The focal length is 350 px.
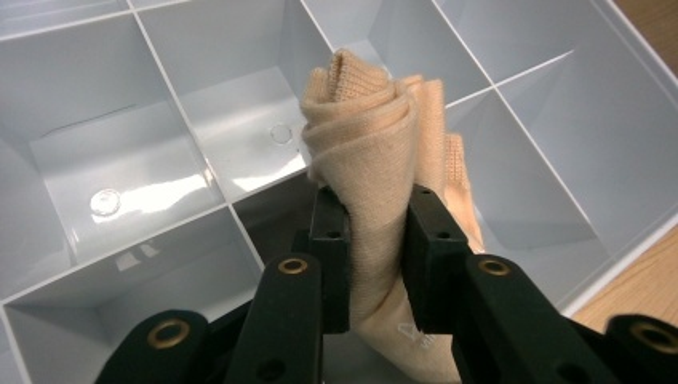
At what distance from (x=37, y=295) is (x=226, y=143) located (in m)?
0.097

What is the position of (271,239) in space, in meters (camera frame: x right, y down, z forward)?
(-0.031, 0.022, 0.160)

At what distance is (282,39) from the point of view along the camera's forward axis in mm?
170

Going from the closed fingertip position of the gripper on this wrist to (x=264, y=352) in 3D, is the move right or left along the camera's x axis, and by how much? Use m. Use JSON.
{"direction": "left", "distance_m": 0.021}

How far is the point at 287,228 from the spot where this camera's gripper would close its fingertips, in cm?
6.2

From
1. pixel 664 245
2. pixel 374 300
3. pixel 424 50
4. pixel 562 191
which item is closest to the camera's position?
pixel 374 300

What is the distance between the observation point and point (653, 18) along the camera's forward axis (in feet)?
0.964

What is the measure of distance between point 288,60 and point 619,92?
15.9 cm

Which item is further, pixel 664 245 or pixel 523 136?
pixel 664 245

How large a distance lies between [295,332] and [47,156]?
6.27 inches

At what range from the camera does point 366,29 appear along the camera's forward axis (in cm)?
20.2

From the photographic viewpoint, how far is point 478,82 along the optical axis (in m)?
0.156

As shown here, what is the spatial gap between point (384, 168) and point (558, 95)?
0.529ft

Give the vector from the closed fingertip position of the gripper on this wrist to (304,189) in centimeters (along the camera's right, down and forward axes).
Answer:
(-2.4, -0.7, 2.5)

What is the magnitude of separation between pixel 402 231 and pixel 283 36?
0.408 feet

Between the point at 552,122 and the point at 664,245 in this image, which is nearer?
the point at 552,122

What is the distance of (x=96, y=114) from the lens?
0.512 ft

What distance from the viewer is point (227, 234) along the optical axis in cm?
14.0

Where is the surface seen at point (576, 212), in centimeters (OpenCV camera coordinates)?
(9.8, 0.8, 14.1)

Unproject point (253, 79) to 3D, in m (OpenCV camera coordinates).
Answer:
(-0.045, -0.060, 0.186)

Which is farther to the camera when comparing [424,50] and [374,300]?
[424,50]

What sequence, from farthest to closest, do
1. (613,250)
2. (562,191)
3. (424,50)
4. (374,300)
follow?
(424,50) > (562,191) > (613,250) > (374,300)

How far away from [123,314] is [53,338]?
0.038 metres

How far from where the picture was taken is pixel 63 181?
148mm

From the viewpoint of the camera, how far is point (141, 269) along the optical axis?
4.83 inches

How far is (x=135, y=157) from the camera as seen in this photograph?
0.158 metres

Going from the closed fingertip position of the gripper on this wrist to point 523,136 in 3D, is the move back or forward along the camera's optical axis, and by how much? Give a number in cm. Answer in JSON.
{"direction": "forward", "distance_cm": 3.5}
